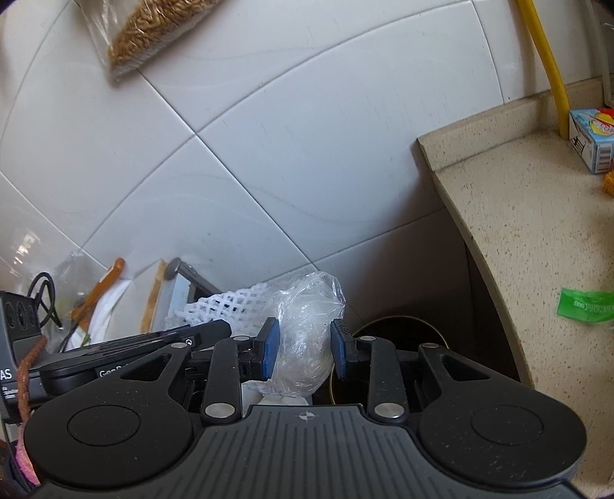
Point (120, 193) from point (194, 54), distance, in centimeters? Just about 21.2 centimeters.
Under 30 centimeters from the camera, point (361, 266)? no
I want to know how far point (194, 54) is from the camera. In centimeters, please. It's 20.7 centimeters away.
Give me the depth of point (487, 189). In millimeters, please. About 239 millimeters.
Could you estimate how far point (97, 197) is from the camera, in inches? About 12.6 inches.
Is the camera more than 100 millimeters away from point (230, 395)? no
